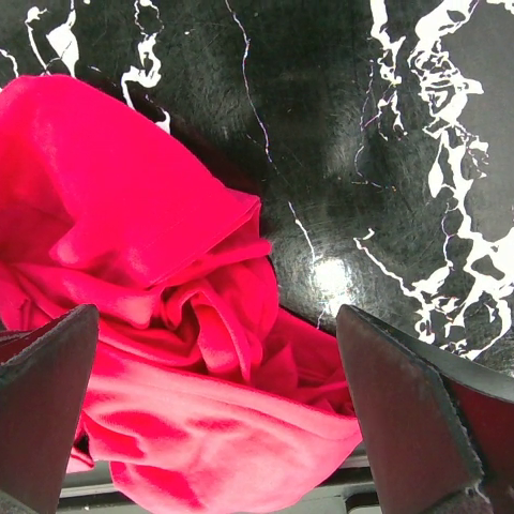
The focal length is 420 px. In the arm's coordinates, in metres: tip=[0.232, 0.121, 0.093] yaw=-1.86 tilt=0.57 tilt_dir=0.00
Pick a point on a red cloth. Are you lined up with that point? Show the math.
Red cloth: at (217, 407)
Spot straight below the gripper: (239, 261)
Gap right in the picture ≈ -0.006 m
Gap up in the picture ≈ -0.067 m
Picture right, in the arm's axes = (cos(yaw), sin(yaw)) = (cos(-1.86), sin(-1.86)) = (-0.285, -0.958)
Picture up, in the arm's axes = (-sin(yaw), cos(yaw)) = (0.958, -0.285)
Move = gap right · picture right + gap up · picture up = -0.006 · (-0.285, -0.958) + (-0.067) · (0.958, -0.285) = (-0.062, 0.025) m
Goal = tip + move = (0.232, 0.121) + (-0.062, 0.025) = (0.170, 0.146) m
Distance to move = √((-0.062)² + 0.025²) = 0.067 m
Lined up (within 0.02 m)? 0.067 ≥ 0.02, so no
